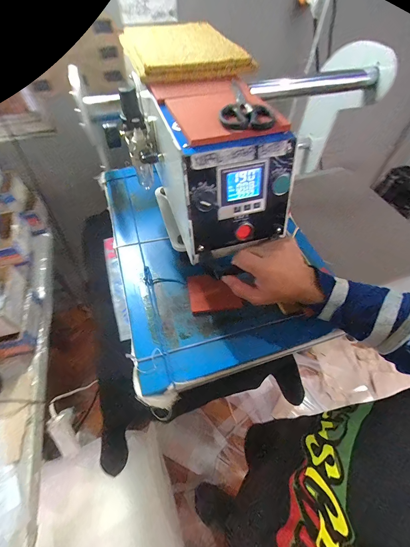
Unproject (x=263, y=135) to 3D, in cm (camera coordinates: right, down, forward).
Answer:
(7.1, -16.8, 31.2)

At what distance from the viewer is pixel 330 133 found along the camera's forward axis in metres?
0.98

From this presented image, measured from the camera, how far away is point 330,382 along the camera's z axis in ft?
4.63

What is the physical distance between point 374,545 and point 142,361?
316mm

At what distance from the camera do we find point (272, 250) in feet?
1.16

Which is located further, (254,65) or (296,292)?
(254,65)

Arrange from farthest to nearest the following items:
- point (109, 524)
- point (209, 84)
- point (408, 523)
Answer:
point (109, 524) > point (209, 84) > point (408, 523)

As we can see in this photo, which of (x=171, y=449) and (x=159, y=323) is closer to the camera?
(x=159, y=323)

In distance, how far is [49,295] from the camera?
0.81 meters

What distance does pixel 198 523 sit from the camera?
104.5cm

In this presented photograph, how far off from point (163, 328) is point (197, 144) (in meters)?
0.29

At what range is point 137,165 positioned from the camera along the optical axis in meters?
0.45

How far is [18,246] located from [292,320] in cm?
74.6

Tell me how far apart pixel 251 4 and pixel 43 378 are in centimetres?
133.3

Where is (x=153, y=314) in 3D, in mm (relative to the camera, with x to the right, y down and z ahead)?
(-93, 73, 455)

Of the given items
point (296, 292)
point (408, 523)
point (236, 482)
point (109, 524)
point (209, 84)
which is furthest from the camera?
point (236, 482)

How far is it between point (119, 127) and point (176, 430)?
125.0 cm

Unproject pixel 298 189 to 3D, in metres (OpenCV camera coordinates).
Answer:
(0.372, -0.335, 1.023)

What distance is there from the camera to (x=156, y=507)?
2.753 feet

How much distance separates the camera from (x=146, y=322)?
0.45 metres

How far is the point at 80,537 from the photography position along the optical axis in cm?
75.7

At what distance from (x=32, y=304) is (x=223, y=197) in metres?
0.64
